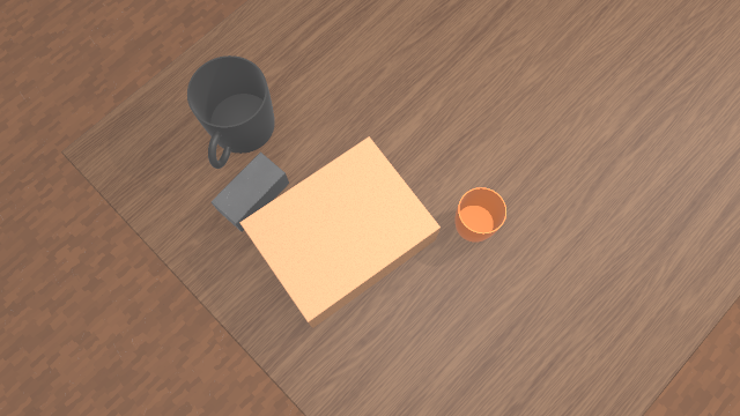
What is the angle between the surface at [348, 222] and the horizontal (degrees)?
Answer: 0
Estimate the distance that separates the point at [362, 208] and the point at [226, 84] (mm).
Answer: 264
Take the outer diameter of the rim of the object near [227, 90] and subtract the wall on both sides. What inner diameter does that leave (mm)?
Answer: 95
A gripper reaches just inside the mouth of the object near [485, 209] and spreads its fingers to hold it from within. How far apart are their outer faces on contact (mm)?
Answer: 56
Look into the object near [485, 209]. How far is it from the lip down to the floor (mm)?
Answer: 57
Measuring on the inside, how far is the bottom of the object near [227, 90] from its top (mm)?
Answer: 88
